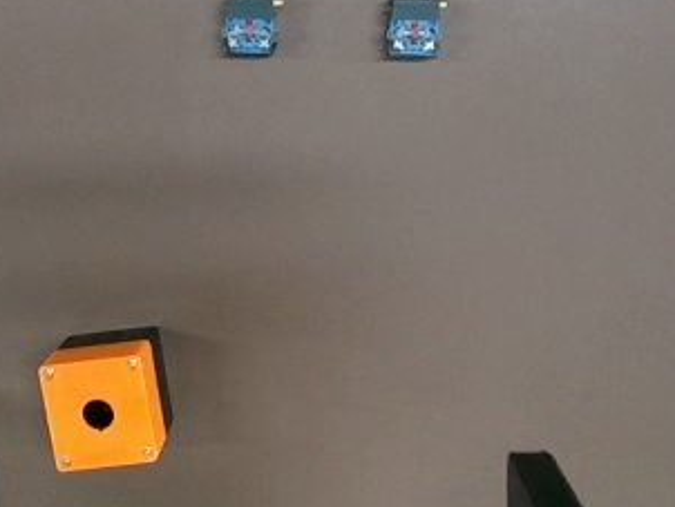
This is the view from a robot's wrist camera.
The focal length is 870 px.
Depth reading at the orange box at pixel (103, 403) in centimeters? Answer in JSON. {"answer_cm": 61.3}
What's the straight distance from the spot at pixel (305, 389) over to the orange box at pixel (103, 403) in centimeters? Answer in JSON. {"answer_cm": 14.9}
How far would I have to move to get from the spot at pixel (519, 186) to the spot at pixel (175, 284) in a straight line in centimeters? Answer in JSON. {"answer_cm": 26.2}
Could you estimate how far the spot at pixel (305, 389) is from the camera in centimeters? Answer in JSON. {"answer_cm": 66.8}
Is the spot at pixel (41, 5) less than 90 cm away from where the picture was taken? Answer in JSON. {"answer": true}
